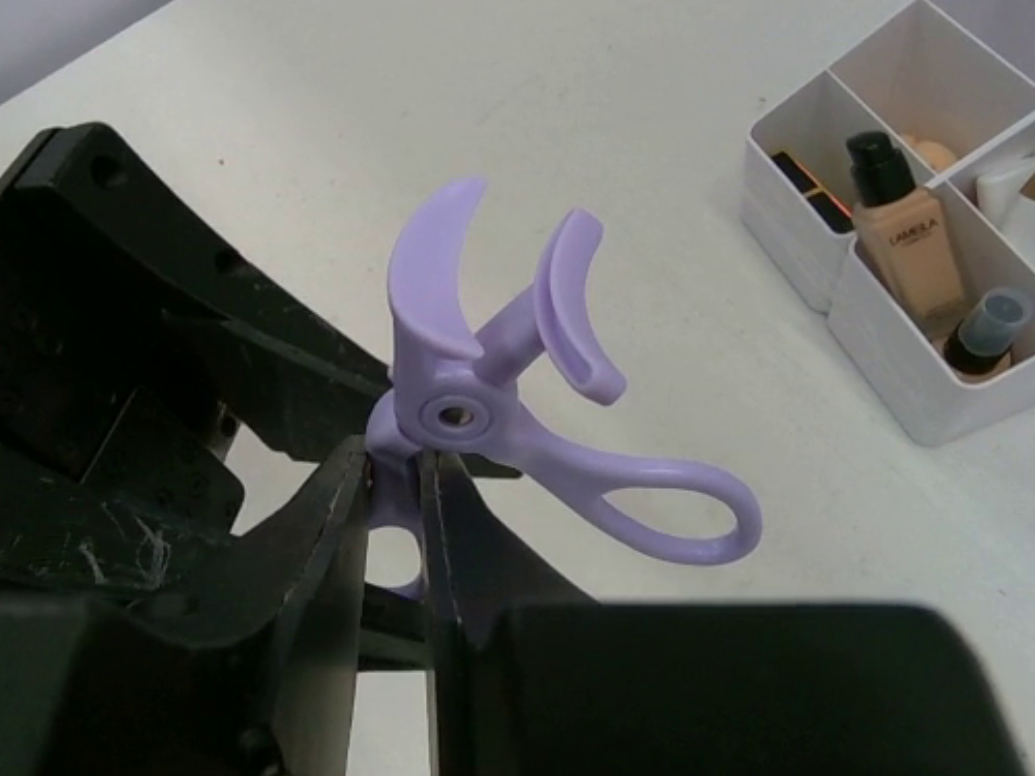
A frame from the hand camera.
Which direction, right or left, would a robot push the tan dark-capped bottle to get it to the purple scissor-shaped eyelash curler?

left

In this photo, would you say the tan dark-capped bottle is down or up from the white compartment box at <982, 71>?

down

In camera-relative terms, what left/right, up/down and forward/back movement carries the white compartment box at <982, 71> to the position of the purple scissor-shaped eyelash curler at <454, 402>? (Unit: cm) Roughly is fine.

27 centimeters left, 15 centimeters down and 28 centimeters back

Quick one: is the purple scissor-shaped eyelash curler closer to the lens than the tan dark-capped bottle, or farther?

closer

